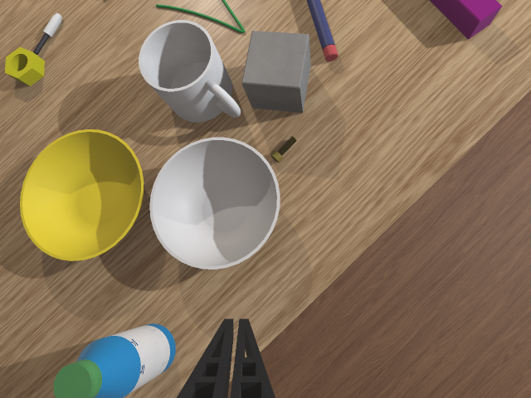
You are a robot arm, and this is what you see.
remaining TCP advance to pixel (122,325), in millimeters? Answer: 247 mm
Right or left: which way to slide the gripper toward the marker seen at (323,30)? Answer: Right
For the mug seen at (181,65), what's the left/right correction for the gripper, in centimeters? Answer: 8.6 cm to the left
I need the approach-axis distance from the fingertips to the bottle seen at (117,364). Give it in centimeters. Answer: 14.3 cm
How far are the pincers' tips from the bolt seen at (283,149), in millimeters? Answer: 295 mm
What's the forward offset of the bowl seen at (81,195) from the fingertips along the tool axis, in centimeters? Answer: 31.5 cm
